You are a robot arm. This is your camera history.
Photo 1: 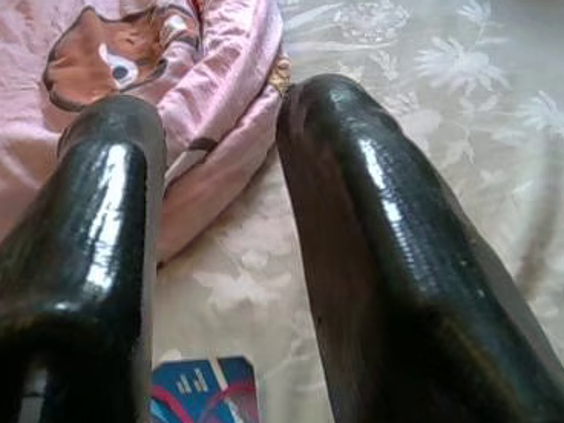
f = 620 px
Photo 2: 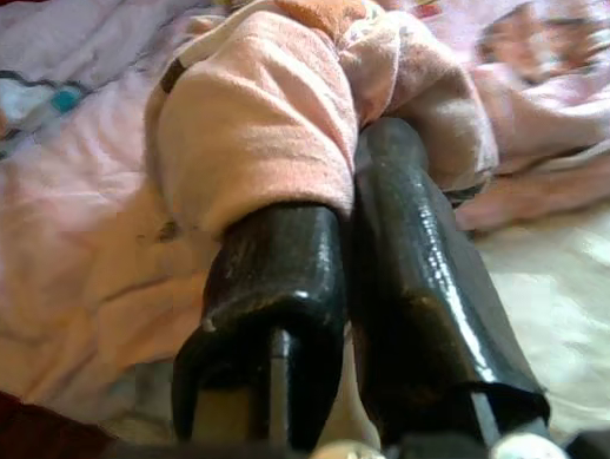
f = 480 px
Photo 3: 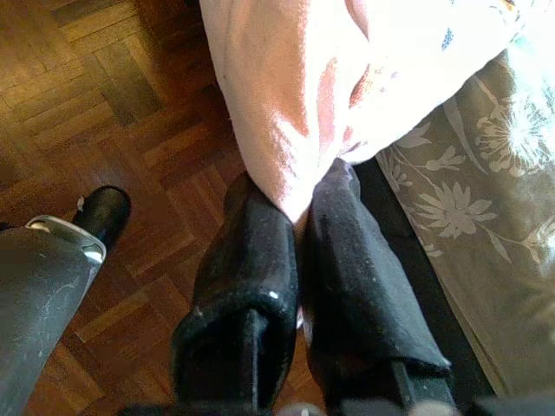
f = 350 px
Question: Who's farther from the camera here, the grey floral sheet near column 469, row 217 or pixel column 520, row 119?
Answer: The grey floral sheet near column 469, row 217, by depth.

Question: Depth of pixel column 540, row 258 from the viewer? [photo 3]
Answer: The camera is 41.8 cm from pixel column 540, row 258.

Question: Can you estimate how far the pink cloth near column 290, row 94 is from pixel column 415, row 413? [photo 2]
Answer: About 5.5 cm.

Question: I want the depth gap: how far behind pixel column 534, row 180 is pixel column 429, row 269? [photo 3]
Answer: Approximately 20.2 cm.

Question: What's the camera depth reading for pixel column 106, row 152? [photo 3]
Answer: About 61.4 cm from the camera.

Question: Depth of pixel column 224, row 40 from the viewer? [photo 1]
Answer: 57.0 cm from the camera.

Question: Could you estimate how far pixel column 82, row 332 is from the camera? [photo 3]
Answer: It's 62.2 cm away.

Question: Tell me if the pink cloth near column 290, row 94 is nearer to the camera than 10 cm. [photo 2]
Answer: Yes

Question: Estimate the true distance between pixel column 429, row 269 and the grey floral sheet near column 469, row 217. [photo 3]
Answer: roughly 16.4 cm

